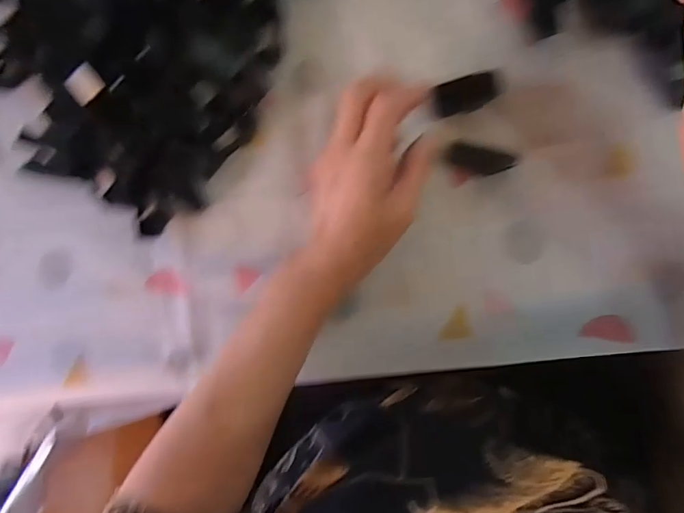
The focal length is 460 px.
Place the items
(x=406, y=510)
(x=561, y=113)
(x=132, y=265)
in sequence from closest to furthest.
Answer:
(x=406, y=510) < (x=561, y=113) < (x=132, y=265)

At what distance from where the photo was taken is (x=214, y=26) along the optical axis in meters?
0.357

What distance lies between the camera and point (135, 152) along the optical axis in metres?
0.365

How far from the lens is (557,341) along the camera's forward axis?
34.8 cm

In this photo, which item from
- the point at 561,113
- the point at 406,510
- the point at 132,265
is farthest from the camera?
the point at 132,265

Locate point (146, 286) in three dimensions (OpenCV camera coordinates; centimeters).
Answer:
(-16.2, 2.5, 37.9)

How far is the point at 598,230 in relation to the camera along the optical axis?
332 millimetres

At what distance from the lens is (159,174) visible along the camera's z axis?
0.370 m

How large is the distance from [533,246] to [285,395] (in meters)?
0.215

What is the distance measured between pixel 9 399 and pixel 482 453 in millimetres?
404

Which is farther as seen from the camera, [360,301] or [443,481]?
[360,301]

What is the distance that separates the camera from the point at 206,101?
0.371 meters

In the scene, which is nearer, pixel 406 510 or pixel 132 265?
pixel 406 510

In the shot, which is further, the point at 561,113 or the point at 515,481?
the point at 561,113

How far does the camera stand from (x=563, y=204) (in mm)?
336

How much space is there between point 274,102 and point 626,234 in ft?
0.931

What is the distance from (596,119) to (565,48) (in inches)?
2.22

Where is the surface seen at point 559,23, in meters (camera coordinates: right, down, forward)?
(0.157, -0.168, 0.329)

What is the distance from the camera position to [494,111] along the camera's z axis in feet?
1.120

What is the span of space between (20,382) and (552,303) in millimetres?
453

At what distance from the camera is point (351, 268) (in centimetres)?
31.7

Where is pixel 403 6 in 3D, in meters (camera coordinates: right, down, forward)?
(0.047, -0.191, 0.349)

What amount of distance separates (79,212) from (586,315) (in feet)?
1.352
